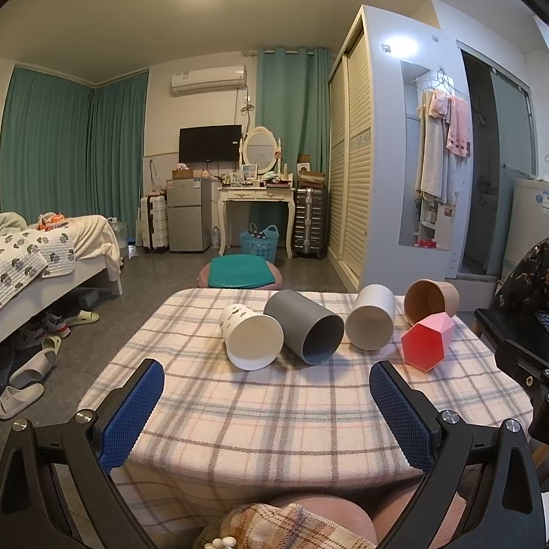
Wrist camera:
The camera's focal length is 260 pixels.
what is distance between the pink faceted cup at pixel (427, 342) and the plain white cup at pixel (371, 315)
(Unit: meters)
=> approximately 0.085 m
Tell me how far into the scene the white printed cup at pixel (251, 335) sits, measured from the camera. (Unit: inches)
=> approximately 11.6 in
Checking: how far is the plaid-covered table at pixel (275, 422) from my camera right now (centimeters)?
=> approximately 23.1 cm
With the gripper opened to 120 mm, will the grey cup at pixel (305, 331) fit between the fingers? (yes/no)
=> yes
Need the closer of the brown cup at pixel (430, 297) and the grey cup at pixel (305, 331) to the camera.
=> the grey cup
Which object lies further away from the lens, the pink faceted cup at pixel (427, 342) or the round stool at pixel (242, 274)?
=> the round stool
